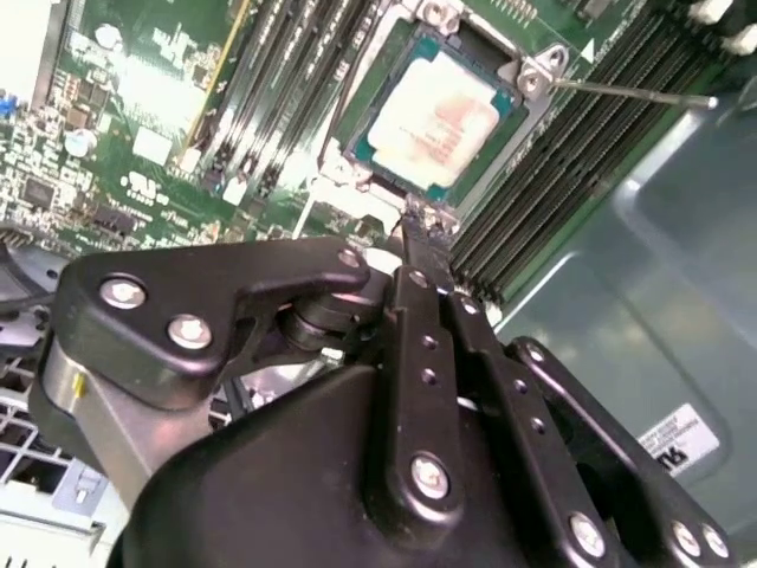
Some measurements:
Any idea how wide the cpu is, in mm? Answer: Close to 43 mm.
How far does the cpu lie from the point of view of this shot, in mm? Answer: Looks like 186 mm.
